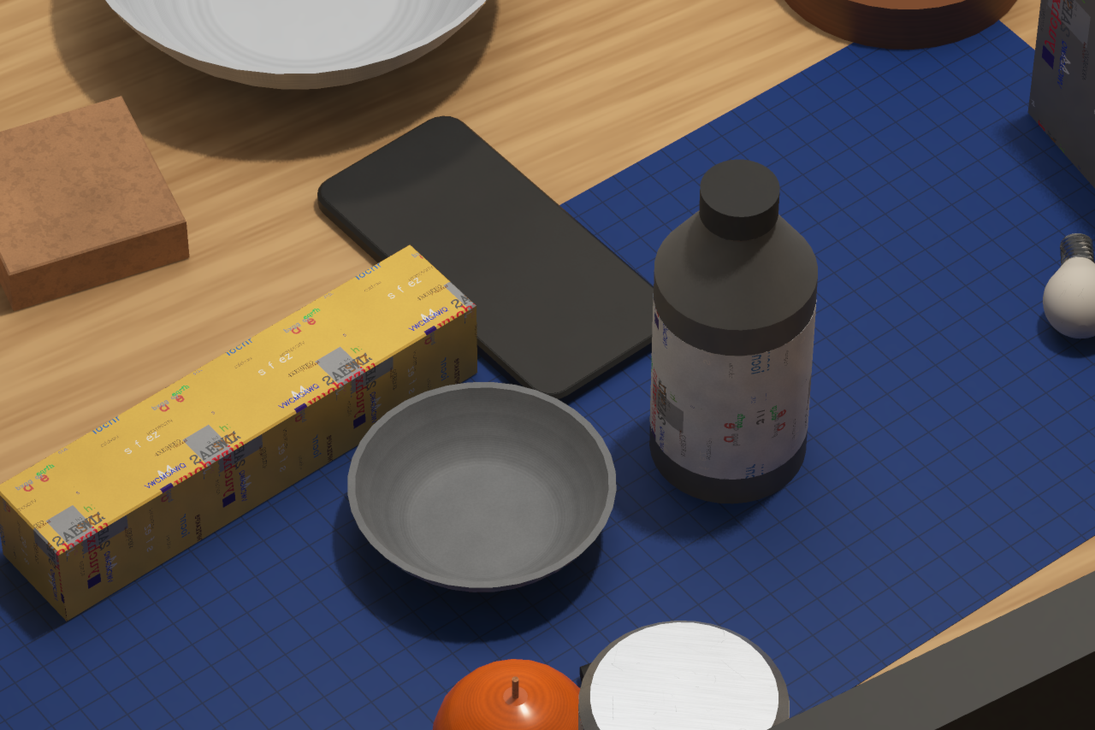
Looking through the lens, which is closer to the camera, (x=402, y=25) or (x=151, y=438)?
(x=151, y=438)

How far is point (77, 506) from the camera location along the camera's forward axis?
1700 mm

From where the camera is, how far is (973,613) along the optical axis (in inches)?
67.71

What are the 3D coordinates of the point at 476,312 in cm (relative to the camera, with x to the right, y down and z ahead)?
(-2.9, -2.1, 177.3)

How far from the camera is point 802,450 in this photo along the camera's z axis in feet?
5.78

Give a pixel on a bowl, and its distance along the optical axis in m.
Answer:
(482, 485), 1.757 m

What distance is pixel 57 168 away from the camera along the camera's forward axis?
184.6 centimetres

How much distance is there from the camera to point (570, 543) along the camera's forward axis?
1727 millimetres

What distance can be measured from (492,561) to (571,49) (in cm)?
29.1

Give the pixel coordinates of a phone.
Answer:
(499, 256)

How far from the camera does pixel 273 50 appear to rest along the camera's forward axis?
1.92 metres

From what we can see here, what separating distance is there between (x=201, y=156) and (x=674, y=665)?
420 millimetres

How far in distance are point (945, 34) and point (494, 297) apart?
24.9 cm

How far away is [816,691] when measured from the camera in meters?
1.69

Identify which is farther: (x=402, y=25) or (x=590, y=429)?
(x=402, y=25)

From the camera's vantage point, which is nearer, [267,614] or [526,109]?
[267,614]

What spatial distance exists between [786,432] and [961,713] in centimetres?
69.8

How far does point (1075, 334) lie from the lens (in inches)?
70.90

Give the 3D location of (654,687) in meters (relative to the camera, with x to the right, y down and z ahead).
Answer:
(0.038, 0.113, 1.557)
